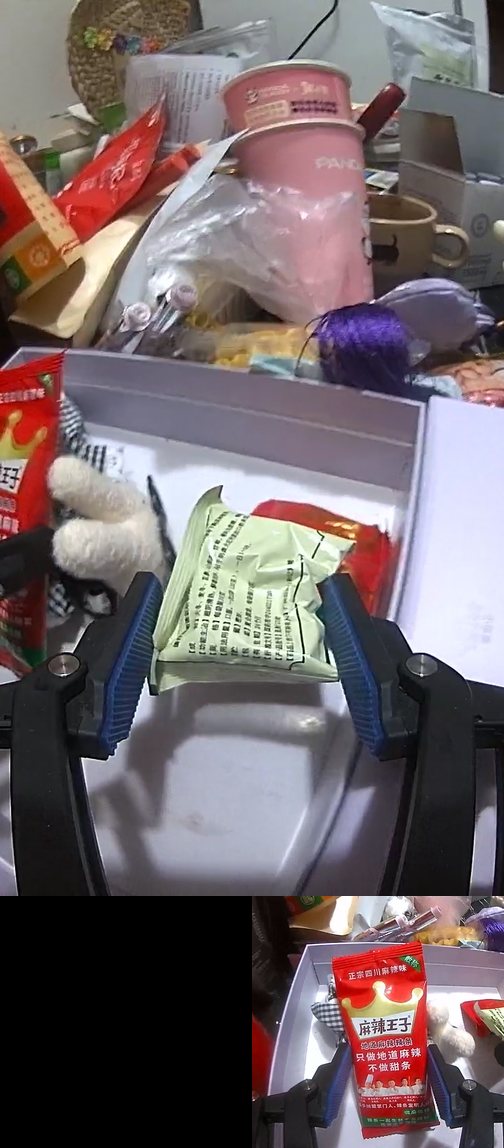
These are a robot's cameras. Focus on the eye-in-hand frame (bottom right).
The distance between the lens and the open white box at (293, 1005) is 13.1 cm.
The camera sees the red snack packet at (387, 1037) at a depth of 11.3 cm.
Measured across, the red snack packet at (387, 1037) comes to 4.7 cm.
